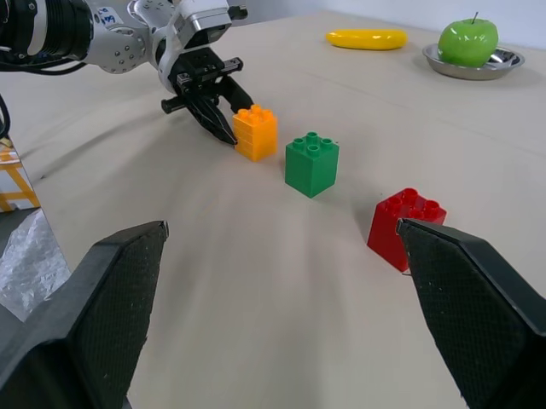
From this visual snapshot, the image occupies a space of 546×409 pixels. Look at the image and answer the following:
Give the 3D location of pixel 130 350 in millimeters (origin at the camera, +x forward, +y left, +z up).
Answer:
(73, 30, -33)

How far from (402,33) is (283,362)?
1.986 ft

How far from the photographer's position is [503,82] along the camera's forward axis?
46.7 centimetres

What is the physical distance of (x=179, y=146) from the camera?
363mm

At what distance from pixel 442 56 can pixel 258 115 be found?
35.4 cm

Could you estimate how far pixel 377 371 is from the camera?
0.563 ft

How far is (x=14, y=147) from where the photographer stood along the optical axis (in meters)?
0.368

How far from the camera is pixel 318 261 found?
23.2 cm

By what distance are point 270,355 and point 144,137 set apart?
0.289 m

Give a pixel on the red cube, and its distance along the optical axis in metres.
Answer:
(388, 234), 0.218 metres

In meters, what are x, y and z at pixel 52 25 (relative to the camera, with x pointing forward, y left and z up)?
(0.289, 0.186, 0.152)

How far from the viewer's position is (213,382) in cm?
17.2

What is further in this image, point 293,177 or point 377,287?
point 293,177

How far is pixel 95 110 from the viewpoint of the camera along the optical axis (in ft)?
1.460

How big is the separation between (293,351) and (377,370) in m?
0.044

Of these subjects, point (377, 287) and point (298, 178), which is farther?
point (298, 178)

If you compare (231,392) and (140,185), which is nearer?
(231,392)

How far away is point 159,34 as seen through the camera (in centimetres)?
34.8
